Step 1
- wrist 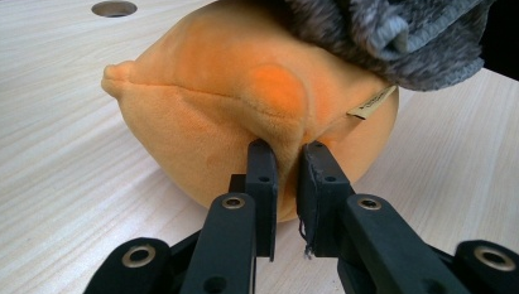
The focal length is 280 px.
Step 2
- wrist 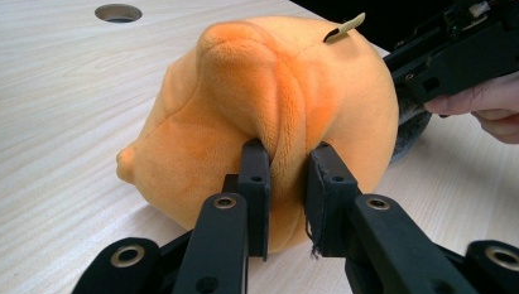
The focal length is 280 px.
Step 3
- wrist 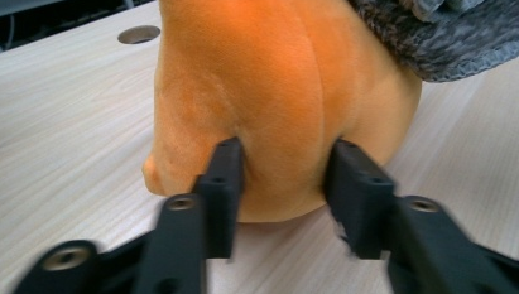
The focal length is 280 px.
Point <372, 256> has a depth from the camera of 78 millimeters.
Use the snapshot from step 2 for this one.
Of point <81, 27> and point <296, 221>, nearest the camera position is point <296, 221>.
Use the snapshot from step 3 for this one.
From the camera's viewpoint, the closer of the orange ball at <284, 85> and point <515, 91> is the orange ball at <284, 85>.
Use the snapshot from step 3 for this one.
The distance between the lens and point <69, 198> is 169 millimeters.
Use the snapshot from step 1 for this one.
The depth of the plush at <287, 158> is 95 millimeters.
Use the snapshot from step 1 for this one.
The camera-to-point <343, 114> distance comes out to 101 millimeters.
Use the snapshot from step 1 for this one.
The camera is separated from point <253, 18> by 103 millimeters.
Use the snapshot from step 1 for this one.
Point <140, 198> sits 161 millimeters from the camera.
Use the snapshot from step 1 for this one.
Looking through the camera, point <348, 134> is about 109 millimeters away.
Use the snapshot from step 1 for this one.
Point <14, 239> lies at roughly 138 millimeters from the camera.
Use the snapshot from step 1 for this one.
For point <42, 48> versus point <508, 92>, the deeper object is point <508, 92>.
